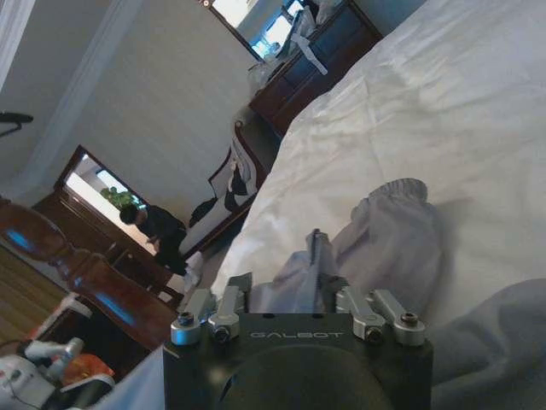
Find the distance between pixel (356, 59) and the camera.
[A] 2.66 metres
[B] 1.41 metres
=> A
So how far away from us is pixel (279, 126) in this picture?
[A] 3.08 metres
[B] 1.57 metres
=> A
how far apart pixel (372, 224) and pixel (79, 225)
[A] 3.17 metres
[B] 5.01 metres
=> B
